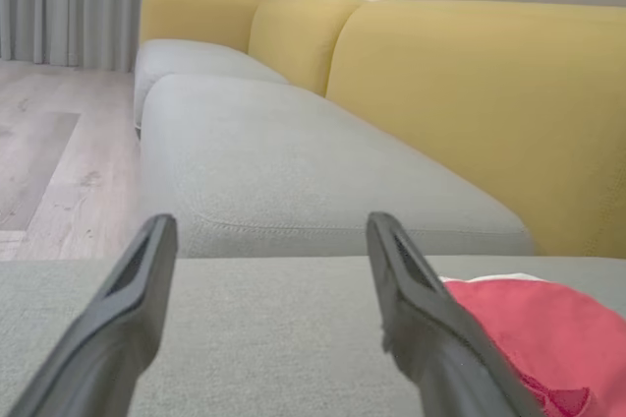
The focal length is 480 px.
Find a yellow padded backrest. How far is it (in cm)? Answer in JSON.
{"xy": [597, 108], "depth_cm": 70.4}
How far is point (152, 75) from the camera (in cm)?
166.6
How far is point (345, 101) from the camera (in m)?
1.527
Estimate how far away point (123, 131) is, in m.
2.045
